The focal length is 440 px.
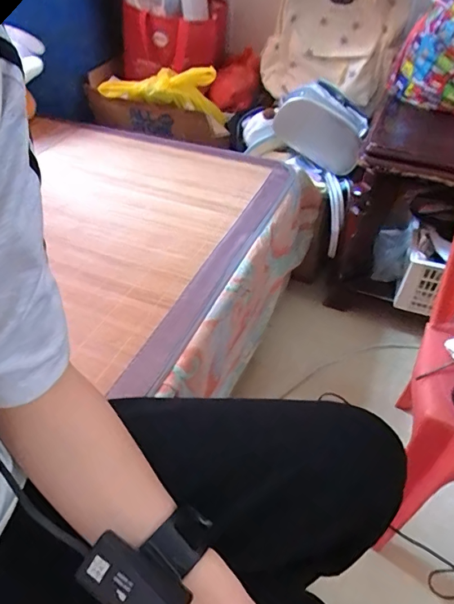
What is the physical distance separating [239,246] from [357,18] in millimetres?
623

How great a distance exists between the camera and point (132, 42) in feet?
3.651

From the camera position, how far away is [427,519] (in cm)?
84.4

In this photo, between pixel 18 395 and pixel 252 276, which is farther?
pixel 252 276

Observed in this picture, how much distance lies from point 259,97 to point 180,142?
28.0 cm

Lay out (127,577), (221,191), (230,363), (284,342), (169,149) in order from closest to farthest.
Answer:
1. (127,577)
2. (230,363)
3. (221,191)
4. (169,149)
5. (284,342)

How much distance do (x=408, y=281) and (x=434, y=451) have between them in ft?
1.618

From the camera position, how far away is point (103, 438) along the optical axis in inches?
13.51

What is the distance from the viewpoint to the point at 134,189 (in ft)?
2.939

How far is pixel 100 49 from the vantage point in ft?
3.722

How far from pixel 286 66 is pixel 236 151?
0.262 metres

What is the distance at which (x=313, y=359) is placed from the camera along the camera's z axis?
1081mm

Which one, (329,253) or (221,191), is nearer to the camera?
(221,191)

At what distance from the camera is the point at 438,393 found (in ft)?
1.977

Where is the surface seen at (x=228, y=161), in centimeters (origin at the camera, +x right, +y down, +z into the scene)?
(0.3, -30.8, 96.6)

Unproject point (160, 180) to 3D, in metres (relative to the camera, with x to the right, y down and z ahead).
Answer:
(-0.138, -0.253, 0.922)

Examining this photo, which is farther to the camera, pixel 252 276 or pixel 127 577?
pixel 252 276

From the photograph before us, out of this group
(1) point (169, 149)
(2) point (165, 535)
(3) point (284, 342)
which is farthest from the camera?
(3) point (284, 342)

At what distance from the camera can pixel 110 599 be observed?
0.265 metres

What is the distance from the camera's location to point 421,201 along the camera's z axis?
1.052m

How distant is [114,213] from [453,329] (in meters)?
0.631

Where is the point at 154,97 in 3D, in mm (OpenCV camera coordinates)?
(-166, -470, 1015)

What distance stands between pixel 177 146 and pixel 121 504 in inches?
34.37
